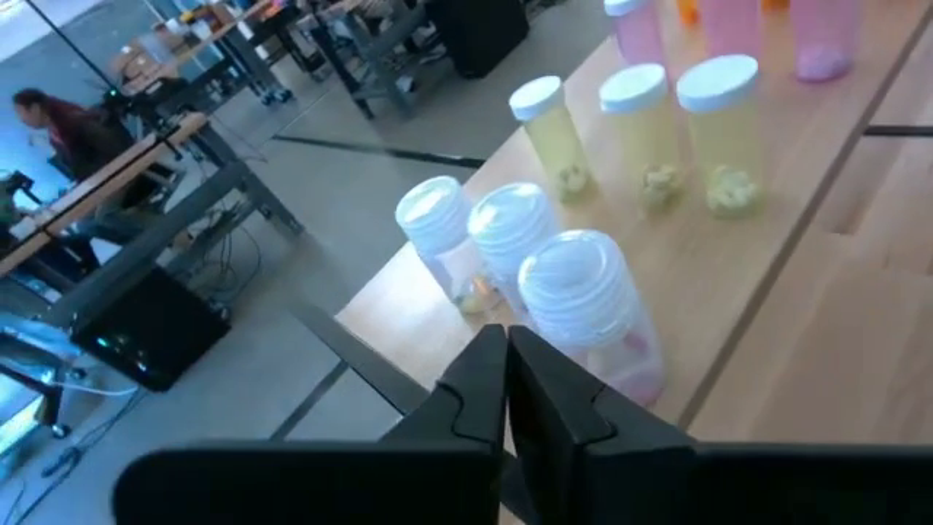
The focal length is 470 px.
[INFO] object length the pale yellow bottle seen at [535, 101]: 6.4 cm
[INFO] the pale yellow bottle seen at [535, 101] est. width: 2.2 cm
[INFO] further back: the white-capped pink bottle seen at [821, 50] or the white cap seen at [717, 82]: the white-capped pink bottle
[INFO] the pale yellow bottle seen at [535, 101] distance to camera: 22.4 cm
